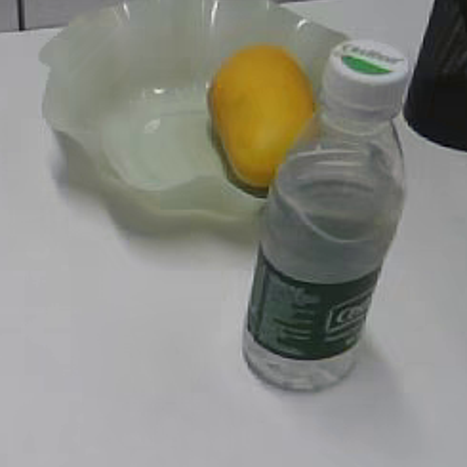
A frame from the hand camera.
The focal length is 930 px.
**Does the bottle cap @ (365, 81) measure less than 0.02 m from side to side?
[A] Yes [B] No**
B

**For the log: distance between the mango @ (258, 96) and the bottle cap @ (365, 81)?
[A] 0.321 m [B] 0.210 m**
B

**Say the depth of the bottle cap @ (365, 81).
[A] 1.285 m [B] 2.451 m [C] 0.353 m [D] 0.674 m**
C

**Could you estimate how far the mango is from the camera?
[A] 0.316 m [B] 0.558 m [C] 0.180 m [D] 0.102 m**
B

